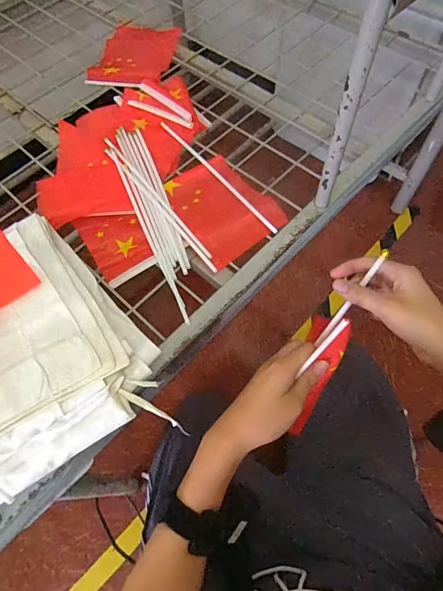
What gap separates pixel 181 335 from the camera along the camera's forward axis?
438 mm

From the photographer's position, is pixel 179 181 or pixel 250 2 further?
pixel 250 2

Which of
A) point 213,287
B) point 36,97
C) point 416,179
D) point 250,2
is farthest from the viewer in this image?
point 416,179

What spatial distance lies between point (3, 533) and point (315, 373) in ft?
1.115

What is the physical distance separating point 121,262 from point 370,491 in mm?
424

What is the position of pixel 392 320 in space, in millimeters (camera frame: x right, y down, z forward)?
(152, 22, 333)

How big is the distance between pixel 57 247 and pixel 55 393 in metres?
0.202

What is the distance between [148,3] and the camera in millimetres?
821

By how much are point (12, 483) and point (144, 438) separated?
0.461m

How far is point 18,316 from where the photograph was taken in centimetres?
40.6

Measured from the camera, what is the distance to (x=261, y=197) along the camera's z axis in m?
0.532

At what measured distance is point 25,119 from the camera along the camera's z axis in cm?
66.1

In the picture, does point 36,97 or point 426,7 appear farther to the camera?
point 426,7

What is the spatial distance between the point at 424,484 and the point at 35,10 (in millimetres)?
1287

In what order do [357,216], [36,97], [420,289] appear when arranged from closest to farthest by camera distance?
[420,289]
[36,97]
[357,216]

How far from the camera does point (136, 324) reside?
0.457 meters

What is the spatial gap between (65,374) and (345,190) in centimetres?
43.7

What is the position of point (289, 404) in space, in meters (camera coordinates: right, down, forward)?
(0.062, 0.098, 0.340)

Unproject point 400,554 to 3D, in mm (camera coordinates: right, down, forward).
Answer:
(196, 282, 410)

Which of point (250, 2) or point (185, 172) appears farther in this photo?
point (250, 2)

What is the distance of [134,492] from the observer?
0.752 meters

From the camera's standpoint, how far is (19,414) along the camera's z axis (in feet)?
1.115

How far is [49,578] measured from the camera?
711 millimetres
